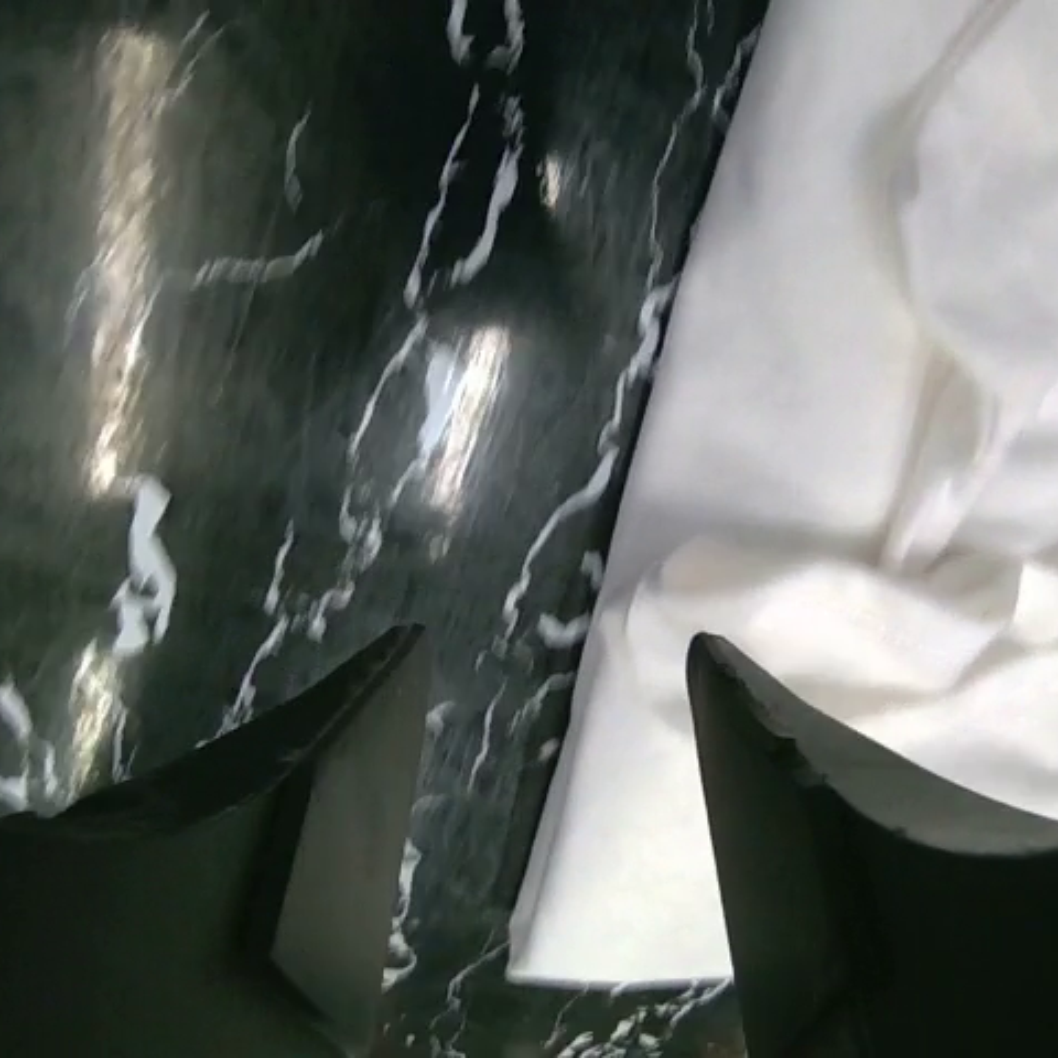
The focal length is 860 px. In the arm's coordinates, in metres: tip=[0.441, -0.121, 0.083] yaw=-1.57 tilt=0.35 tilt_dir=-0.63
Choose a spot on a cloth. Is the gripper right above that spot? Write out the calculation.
Cloth: at (951, 472)
Spot straight below the gripper: (502, 462)
Error right in the image ≈ 0.102 m
Error up in the image ≈ 0.002 m
Image right, in the arm's axes = (cos(yaw), sin(yaw)) = (cos(-1.57), sin(-1.57)) = (0.001, -1.000)
Image up, in the arm's axes = (-sin(yaw), cos(yaw)) = (1.000, 0.001)
Move = error right · image right + error up · image up = 0.102 · (0.001, -1.000) + 0.002 · (1.000, 0.001) = (0.002, -0.102) m
Target = tip + move = (0.441, -0.121) + (0.002, -0.102) = (0.443, -0.223) m
Length of the move = √(0.002² + (-0.102)²) = 0.102 m
Lined up (within 0.02 m)? 0.102 ≥ 0.02, so no
